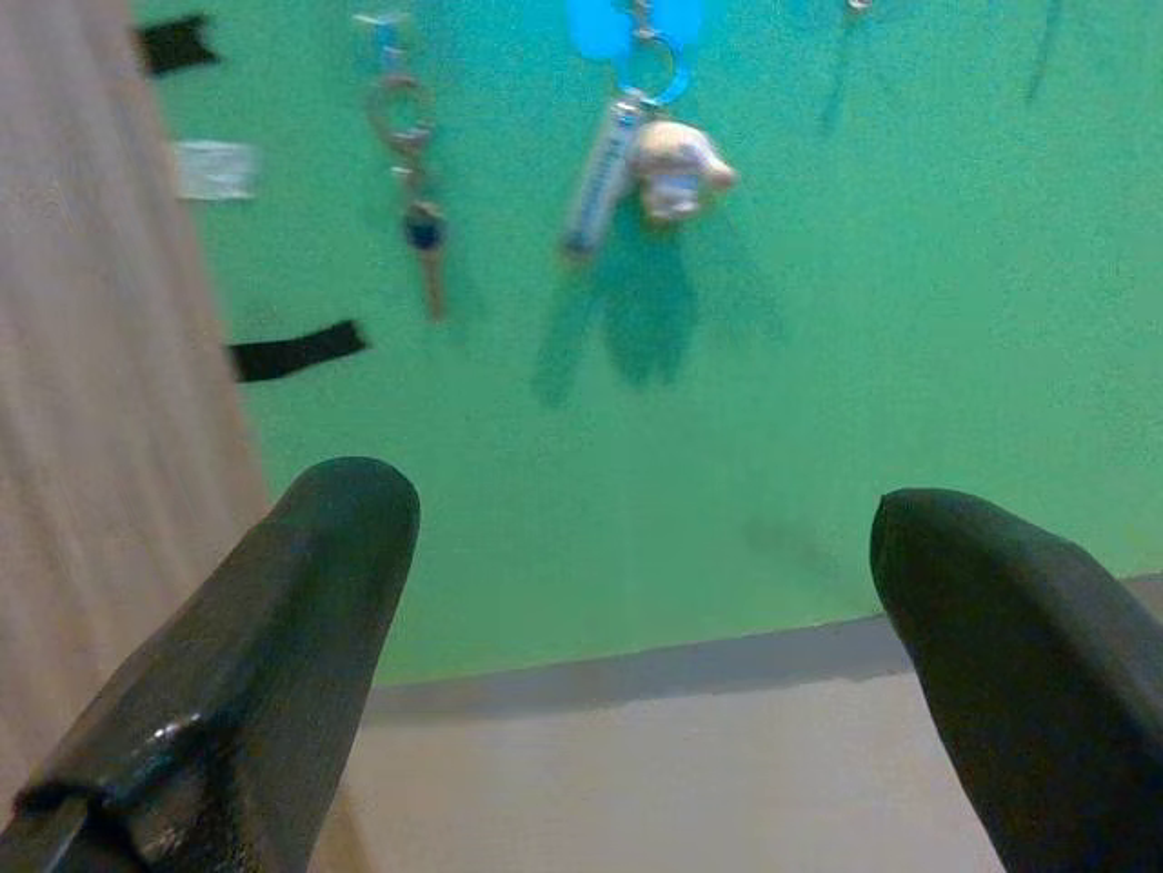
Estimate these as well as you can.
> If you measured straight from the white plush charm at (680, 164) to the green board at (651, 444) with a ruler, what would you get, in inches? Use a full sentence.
The direct distance between the white plush charm at (680, 164) and the green board at (651, 444) works out to 4 in.
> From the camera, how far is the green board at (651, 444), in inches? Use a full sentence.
The green board at (651, 444) lies at roughly 13 in from the camera.
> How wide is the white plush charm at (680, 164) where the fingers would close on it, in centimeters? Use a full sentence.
The real width of the white plush charm at (680, 164) is roughly 3 cm.
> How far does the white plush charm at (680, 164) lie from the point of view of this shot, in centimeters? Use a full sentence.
Along the camera's viewing axis, the white plush charm at (680, 164) is 27 cm out.
